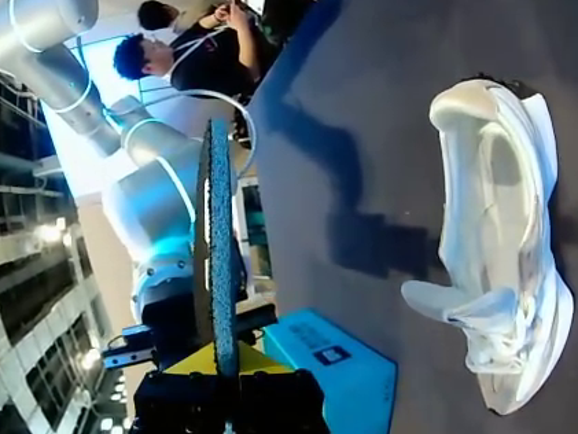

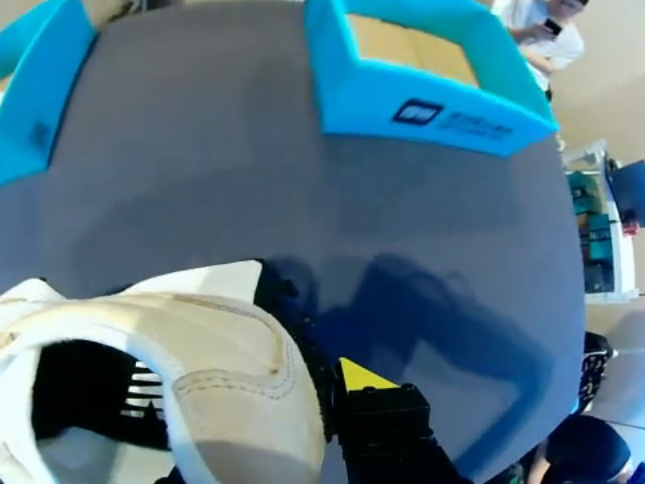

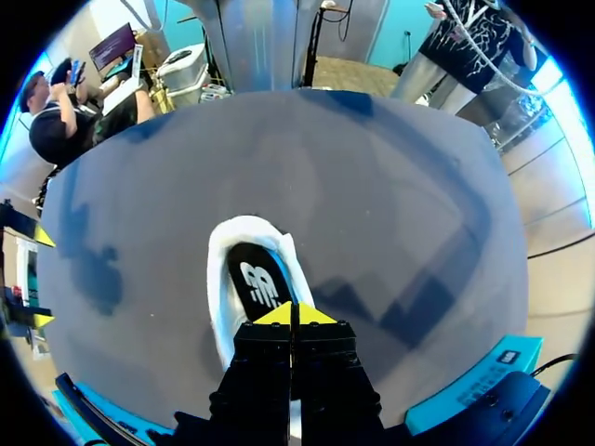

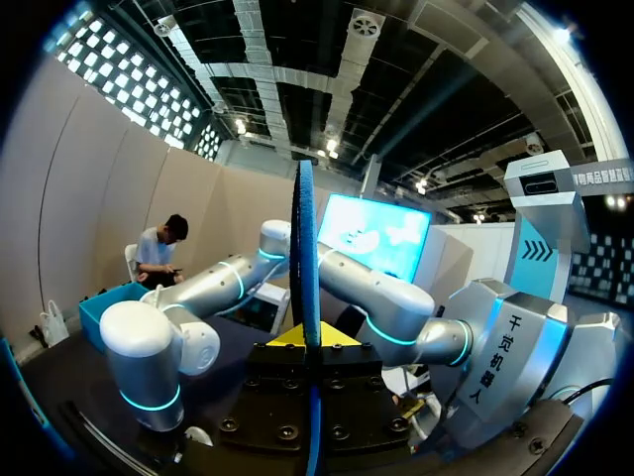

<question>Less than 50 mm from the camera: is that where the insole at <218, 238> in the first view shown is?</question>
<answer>No</answer>
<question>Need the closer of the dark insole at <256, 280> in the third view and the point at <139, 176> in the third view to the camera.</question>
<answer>The dark insole at <256, 280> in the third view, by the look of it.</answer>
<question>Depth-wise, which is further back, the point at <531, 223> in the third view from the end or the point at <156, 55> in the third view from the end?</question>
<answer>Probably the point at <531, 223> in the third view from the end.</answer>
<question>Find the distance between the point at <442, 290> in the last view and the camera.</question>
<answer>About 2299 mm from the camera.</answer>
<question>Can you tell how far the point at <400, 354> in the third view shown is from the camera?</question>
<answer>It's 218 mm away.</answer>
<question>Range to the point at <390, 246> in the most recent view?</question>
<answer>That's 1738 mm.</answer>
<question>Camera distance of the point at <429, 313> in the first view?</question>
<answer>Approximately 147 mm.</answer>
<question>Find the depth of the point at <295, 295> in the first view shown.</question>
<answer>Its depth is about 834 mm.</answer>
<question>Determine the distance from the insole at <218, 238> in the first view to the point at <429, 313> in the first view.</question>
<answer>Best guess: 129 mm.</answer>
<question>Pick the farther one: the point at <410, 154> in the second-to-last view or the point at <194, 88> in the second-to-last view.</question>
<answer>The point at <194, 88> in the second-to-last view is more distant.</answer>
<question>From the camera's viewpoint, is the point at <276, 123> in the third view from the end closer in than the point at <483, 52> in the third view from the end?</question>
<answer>Yes</answer>
